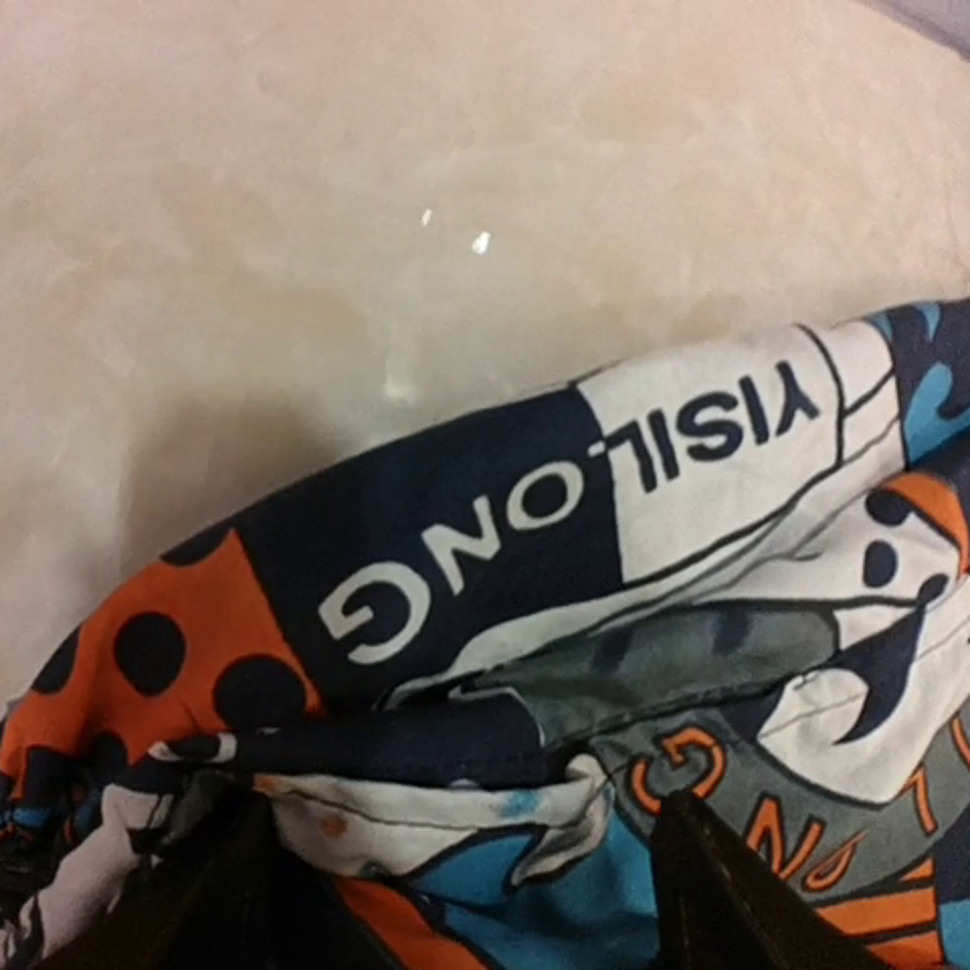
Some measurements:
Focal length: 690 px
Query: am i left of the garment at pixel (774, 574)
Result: yep
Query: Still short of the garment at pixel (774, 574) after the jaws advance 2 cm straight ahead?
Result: yep
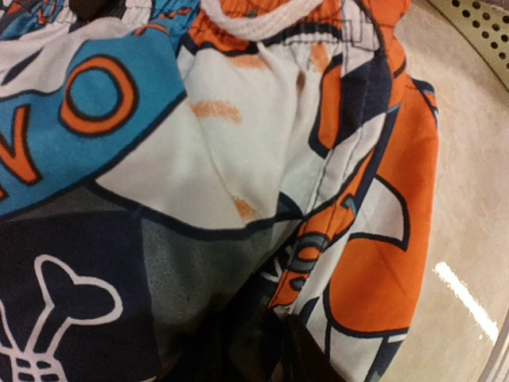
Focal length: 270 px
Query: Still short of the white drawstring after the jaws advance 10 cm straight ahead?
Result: nope
